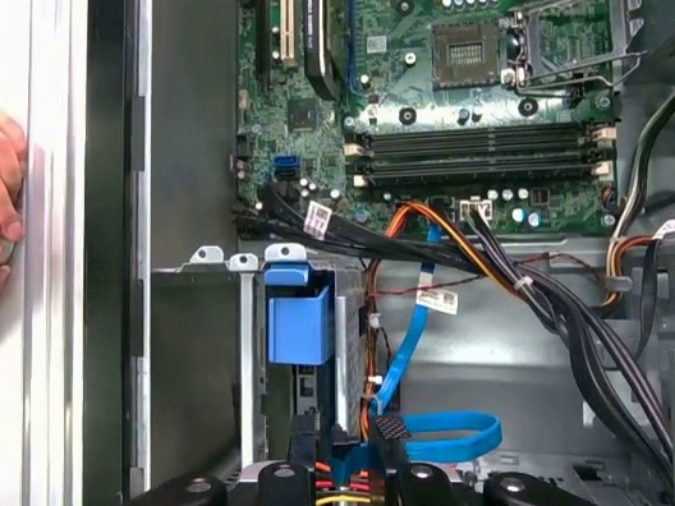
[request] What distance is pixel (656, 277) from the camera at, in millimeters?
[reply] 249 mm.
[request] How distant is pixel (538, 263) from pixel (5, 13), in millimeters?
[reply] 483 mm.
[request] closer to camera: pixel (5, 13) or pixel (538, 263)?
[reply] Pixel (538, 263).
